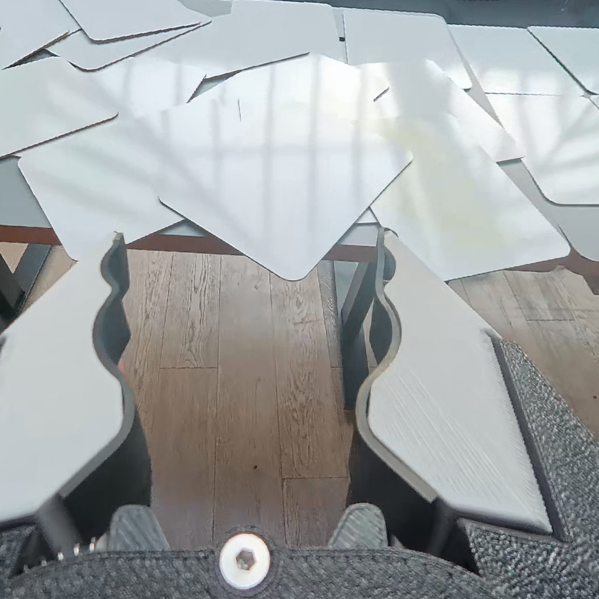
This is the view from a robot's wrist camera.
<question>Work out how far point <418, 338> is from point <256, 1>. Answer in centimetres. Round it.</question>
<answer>Roughly 112 centimetres.</answer>
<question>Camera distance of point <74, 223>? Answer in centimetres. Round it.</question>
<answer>Roughly 51 centimetres.</answer>
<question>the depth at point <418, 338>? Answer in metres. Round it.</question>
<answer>Roughly 0.10 metres.</answer>
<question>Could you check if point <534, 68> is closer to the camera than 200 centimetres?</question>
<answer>Yep.</answer>
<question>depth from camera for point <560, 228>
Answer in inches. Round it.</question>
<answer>Roughly 26 inches.</answer>
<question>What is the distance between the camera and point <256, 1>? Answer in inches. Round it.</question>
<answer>Roughly 38 inches.</answer>
